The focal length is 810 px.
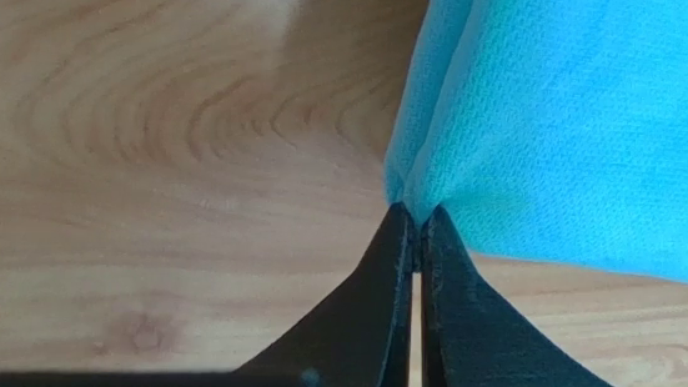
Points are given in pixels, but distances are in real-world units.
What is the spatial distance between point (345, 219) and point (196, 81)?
0.156 ft

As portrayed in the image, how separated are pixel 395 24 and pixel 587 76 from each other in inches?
1.55

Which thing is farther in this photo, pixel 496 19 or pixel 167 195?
pixel 167 195

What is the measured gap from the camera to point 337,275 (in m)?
0.188

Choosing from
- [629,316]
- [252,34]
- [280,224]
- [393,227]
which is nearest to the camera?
[393,227]

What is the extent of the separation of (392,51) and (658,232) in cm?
6.9

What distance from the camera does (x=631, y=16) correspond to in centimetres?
15.1

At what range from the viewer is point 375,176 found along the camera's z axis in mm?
178

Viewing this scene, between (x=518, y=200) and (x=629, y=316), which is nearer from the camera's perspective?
(x=518, y=200)

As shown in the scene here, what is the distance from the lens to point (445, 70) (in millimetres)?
140

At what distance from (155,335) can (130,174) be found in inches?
1.56

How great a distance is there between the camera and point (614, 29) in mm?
150

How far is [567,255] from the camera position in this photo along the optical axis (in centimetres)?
16.1

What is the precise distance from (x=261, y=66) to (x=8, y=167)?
48 millimetres

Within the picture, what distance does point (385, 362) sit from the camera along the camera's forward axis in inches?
3.15

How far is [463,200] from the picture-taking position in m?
0.148

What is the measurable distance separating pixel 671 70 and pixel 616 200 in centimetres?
2.9

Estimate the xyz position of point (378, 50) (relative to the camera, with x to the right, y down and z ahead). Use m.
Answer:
(0.007, -0.029, 0.163)

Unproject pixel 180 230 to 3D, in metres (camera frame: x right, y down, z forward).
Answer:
(-0.032, 0.007, 0.168)

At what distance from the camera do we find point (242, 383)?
3.4cm

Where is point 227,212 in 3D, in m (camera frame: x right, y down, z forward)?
(-0.023, 0.004, 0.170)

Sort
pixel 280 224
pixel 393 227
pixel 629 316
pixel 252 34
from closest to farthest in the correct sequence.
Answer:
1. pixel 393 227
2. pixel 252 34
3. pixel 280 224
4. pixel 629 316

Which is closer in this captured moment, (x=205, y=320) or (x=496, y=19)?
(x=496, y=19)
